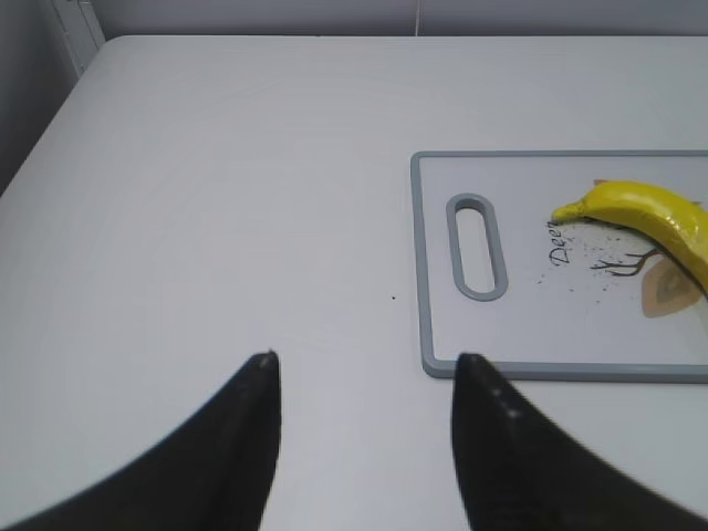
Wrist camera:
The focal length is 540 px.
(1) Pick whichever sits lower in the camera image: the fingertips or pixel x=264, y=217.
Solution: The fingertips.
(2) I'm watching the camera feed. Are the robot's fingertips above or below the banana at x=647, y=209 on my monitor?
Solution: Below.
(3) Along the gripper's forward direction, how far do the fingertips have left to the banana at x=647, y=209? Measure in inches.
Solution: 11.9 inches.
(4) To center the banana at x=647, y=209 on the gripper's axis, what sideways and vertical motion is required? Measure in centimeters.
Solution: Right by 21.8 centimeters, down by 4.5 centimeters.
